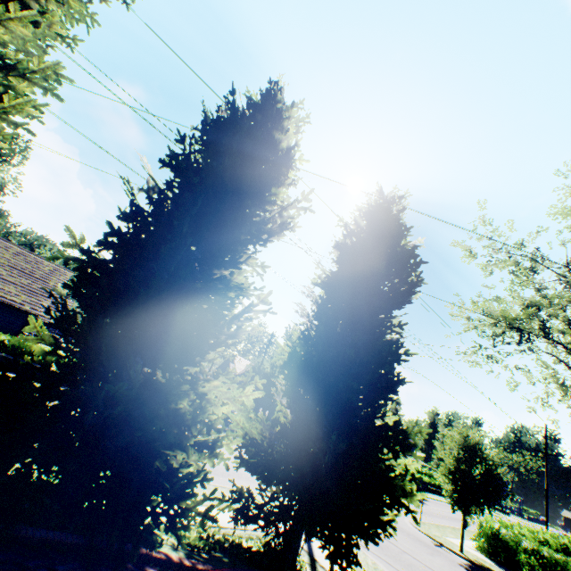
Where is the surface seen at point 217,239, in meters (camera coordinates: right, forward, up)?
(-1.52, 6.35, 1.02)

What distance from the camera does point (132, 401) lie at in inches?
147

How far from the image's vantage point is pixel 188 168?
634 cm

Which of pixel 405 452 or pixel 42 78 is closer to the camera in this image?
pixel 42 78

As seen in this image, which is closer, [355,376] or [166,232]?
[166,232]

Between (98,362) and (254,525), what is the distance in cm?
752

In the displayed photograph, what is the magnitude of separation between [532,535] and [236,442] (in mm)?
26831

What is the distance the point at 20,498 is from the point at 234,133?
6.84 metres

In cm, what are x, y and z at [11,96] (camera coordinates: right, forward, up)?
(-428, 445, 294)

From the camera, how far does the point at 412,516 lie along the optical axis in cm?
650

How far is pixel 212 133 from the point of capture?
21.5ft

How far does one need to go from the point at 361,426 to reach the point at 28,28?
31.8 feet

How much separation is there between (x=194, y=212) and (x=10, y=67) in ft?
11.7

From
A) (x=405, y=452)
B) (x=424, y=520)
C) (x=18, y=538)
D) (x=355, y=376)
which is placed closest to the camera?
(x=18, y=538)

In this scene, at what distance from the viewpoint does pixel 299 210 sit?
6.93 metres

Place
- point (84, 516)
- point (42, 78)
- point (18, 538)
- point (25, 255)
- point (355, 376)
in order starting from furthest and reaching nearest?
point (25, 255) → point (355, 376) → point (42, 78) → point (84, 516) → point (18, 538)

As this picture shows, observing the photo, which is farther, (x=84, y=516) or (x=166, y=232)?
(x=166, y=232)

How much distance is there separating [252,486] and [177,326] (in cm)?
1188

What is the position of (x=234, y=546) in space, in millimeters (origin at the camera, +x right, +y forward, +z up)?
(-1221, 6793, -6209)

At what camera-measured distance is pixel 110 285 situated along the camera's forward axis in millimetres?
4492

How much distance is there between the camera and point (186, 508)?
423 centimetres

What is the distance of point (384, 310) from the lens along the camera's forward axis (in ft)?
30.6

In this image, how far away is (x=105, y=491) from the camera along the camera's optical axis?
14.1ft
